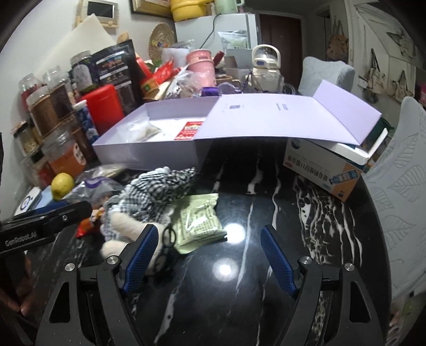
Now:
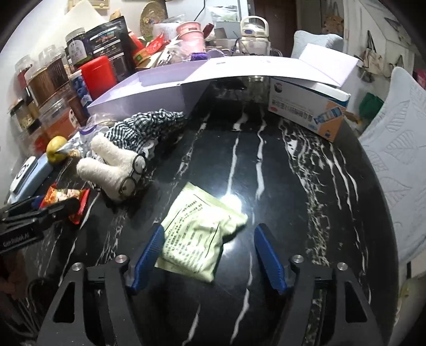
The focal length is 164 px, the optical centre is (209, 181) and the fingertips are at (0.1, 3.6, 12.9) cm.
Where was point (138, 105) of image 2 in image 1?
[148, 151]
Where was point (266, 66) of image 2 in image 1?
[284, 116]
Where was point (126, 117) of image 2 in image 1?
[137, 171]
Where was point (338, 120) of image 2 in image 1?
[353, 181]
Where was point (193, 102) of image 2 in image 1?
[204, 152]
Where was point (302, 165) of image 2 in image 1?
[313, 235]
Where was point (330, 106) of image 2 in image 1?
[347, 168]
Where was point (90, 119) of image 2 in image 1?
[96, 171]
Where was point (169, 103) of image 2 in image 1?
[180, 155]
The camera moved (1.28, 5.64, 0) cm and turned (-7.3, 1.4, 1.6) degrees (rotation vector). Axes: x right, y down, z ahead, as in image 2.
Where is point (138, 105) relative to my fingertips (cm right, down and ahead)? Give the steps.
Same point in image 1: (148, 151)
Lens distortion: too large to triangulate
Depth by eye ~ 23.2 cm
Right of the camera ~ -11.7 cm
Down from the camera ~ -12.6 cm
From the fingertips = (right, down, depth) - fingertips = (-11.7, -12.6, 23.2) - (0.1, 3.6, 12.9) = (-11.8, -16.2, 10.3) cm
Between the fingers? no
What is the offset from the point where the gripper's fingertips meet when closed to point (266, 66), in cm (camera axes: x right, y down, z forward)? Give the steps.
Same point in image 1: (284, 116)
Lens distortion: too large to triangulate
Depth by eye ~ 20.0 cm
Right of the camera ~ 9.0 cm
Down from the camera ~ -18.1 cm
From the fingertips = (right, down, depth) - fingertips = (9.0, -18.1, 20.0) - (0.1, 3.6, 12.9) = (8.9, -21.7, 7.1) cm
Between the fingers? no
